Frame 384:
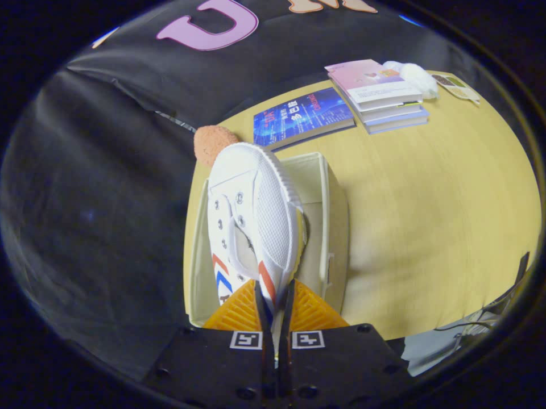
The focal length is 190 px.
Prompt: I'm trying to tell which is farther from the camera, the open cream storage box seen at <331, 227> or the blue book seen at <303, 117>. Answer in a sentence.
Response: I'd go with the blue book.

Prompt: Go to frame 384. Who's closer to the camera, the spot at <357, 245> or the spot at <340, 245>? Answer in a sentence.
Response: The spot at <340, 245> is nearer the lens.

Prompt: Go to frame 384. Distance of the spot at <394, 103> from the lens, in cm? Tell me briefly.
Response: About 26.6cm from the camera.

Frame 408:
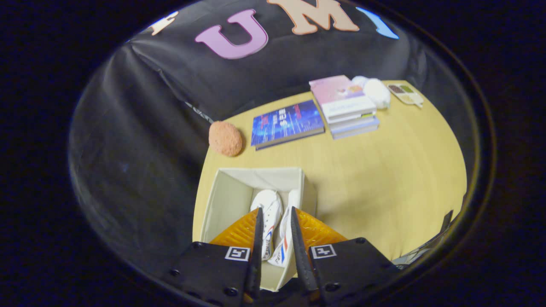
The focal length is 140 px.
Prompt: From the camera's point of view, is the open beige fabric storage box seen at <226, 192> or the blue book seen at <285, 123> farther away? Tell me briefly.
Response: Farther: the blue book

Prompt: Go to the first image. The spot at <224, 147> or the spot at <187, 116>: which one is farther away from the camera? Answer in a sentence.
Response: That would be the spot at <187, 116>.

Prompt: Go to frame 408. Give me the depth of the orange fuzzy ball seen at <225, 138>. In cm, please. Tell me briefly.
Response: Depth: 50.2cm.

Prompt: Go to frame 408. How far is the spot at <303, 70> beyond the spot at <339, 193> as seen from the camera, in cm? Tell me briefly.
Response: Around 21.2cm, I think.

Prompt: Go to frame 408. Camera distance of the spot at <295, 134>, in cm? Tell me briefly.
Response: About 44.6cm.

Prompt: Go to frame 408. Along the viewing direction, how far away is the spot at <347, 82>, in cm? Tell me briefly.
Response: 40.2cm, roughly.

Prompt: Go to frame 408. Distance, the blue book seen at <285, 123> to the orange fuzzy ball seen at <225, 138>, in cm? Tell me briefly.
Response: Around 23.6cm.

